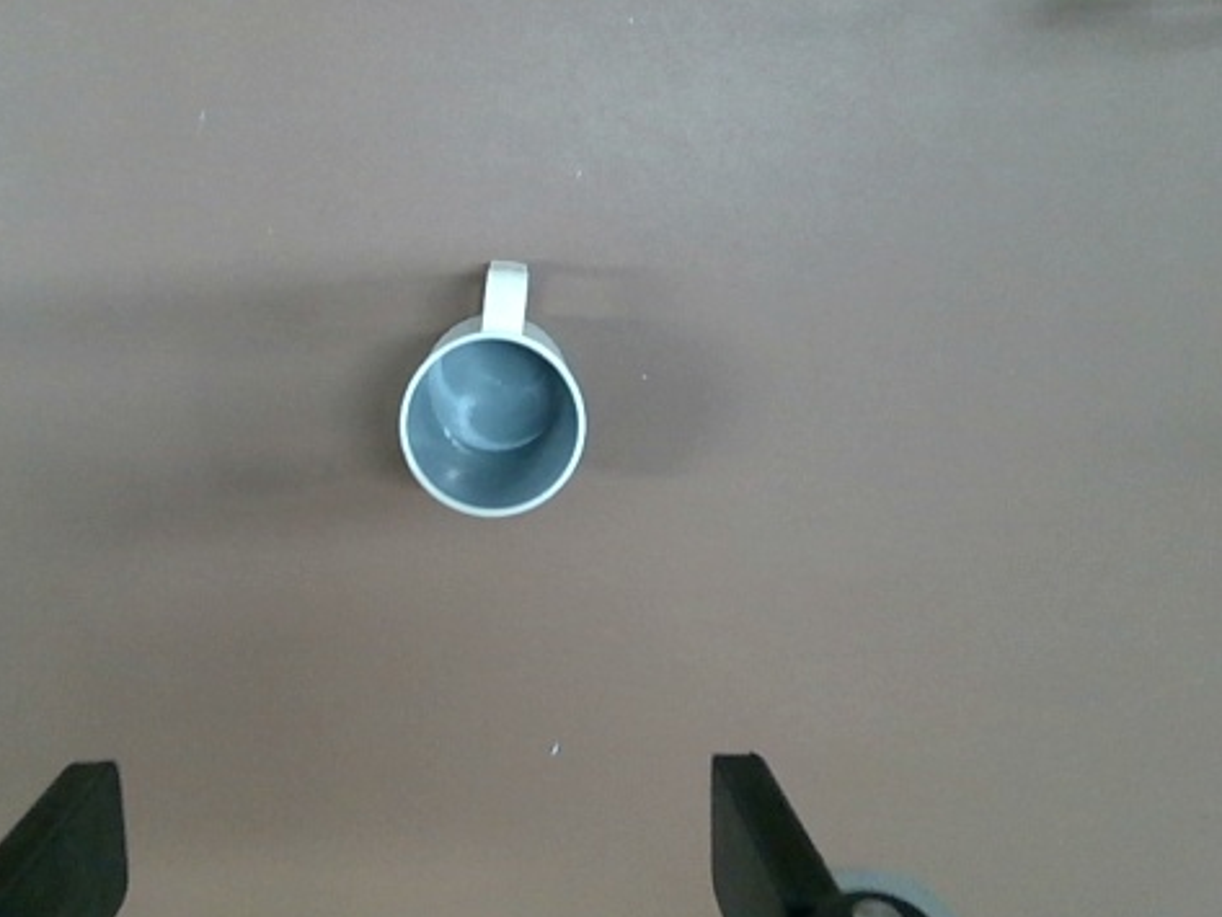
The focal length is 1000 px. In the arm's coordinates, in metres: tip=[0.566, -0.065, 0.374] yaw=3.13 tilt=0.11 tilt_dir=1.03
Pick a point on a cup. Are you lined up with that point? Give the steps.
Cup: pixel (494, 424)
Where the gripper would land: (497, 375)
Error right in the image: about -0.002 m
Error up in the image: about -0.027 m
Image right, in the arm's axes = (cos(yaw), sin(yaw)) = (cos(3.13), sin(3.13)) = (-1.000, 0.012)
Image up, in the arm's axes = (-sin(yaw), cos(yaw)) = (-0.012, -1.000)
Move = error right * image right + error up * image up = -0.002 * (-1.000, 0.012) + (-0.027) * (-0.012, -1.000) = (0.002, 0.027) m
New position = tip + move = (0.566, -0.065) + (0.002, 0.027) = (0.568, -0.038) m
Length of the move = sqrt(0.002^2 + 0.027^2) = 0.027 m
Lined up (within 0.02 m)? 0.027 >= 0.02, so no
